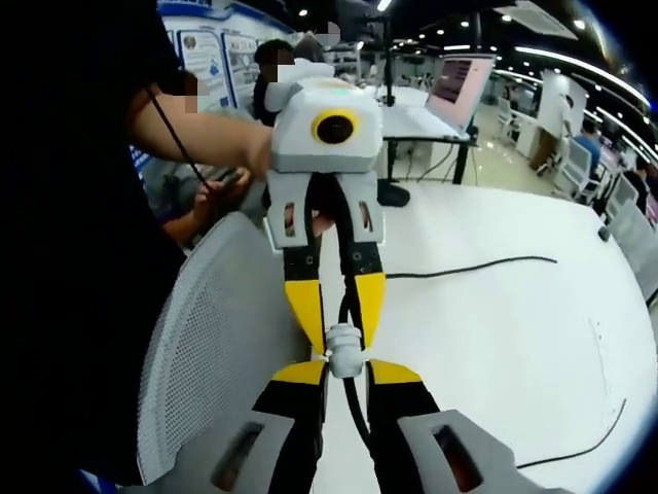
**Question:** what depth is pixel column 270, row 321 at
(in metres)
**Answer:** 0.277m

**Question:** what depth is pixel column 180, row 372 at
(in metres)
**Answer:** 0.159m

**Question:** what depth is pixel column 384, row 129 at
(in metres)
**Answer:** 0.463m

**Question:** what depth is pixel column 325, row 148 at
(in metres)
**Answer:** 0.129m

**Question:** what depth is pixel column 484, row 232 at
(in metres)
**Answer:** 0.397m

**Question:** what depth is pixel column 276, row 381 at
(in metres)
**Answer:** 0.077m

